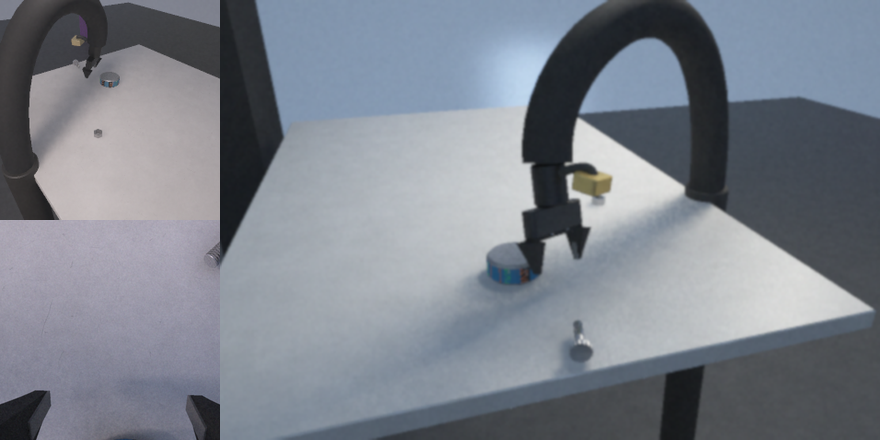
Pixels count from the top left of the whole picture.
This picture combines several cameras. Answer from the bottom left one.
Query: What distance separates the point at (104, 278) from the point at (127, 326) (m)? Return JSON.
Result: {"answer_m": 0.039}
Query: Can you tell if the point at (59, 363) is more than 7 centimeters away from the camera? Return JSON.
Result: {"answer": true}
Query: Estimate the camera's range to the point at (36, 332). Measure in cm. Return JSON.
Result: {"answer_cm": 15.8}
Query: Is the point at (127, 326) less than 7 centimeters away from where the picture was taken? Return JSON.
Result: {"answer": false}
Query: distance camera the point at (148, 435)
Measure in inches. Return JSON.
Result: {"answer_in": 6.5}
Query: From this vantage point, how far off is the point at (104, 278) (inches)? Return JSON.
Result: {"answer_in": 6.3}
